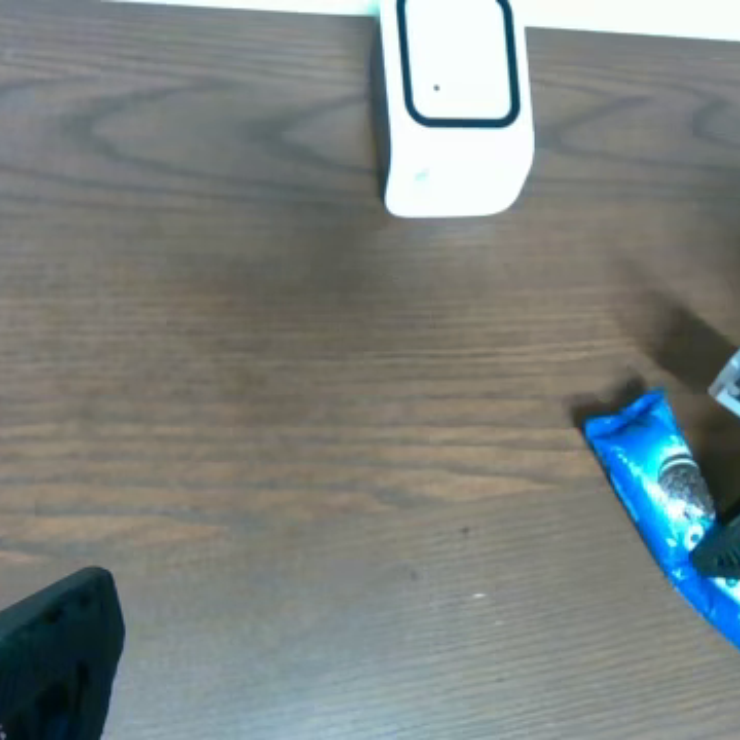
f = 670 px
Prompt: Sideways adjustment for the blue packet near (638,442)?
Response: Right by 0.117 m.

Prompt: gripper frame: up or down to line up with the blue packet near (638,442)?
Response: Down.

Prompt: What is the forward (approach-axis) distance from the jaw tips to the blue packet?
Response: 0.259 m.

